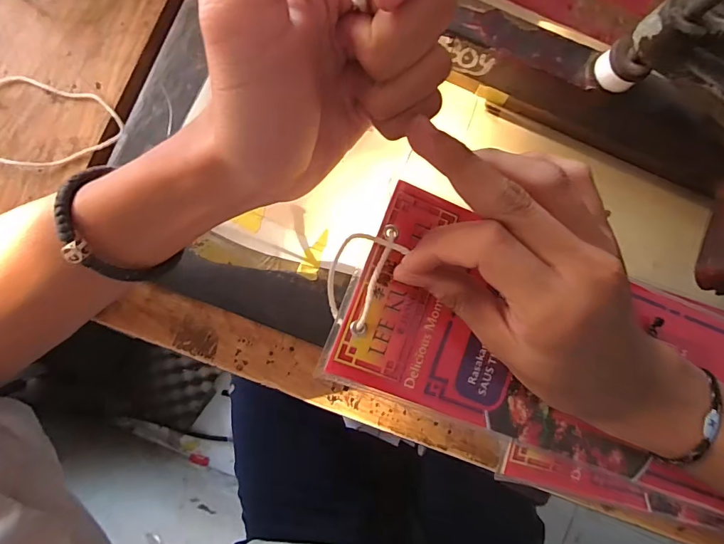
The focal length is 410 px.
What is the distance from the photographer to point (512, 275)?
156 mm

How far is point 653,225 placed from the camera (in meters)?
0.28

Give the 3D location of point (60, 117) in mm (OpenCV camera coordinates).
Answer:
(-191, -98, 263)

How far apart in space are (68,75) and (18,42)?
0.128 ft

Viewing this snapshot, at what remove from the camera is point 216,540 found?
84.4 centimetres

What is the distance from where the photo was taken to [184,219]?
0.586 ft

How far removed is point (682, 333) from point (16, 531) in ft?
1.22

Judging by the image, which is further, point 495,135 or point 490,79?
point 495,135

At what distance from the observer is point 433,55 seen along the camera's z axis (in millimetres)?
146

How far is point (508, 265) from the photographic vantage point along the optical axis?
0.16m

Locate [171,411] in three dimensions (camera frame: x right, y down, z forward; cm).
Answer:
(-48.5, 35.3, 105.4)

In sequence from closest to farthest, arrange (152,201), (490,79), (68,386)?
(152,201) → (490,79) → (68,386)

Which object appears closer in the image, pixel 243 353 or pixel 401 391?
pixel 401 391

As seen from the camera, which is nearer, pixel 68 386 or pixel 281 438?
pixel 281 438

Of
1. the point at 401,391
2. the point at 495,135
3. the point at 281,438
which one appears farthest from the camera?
the point at 281,438

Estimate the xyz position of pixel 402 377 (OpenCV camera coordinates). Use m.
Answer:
(0.021, 0.054, 0.212)

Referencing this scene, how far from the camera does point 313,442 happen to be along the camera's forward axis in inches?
22.61

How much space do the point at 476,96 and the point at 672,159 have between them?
0.13 metres

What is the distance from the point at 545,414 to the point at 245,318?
7.26 inches

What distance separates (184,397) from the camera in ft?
3.48

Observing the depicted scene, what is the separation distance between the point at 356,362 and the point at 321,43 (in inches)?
5.53

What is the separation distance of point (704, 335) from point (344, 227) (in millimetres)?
223

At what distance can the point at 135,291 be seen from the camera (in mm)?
258
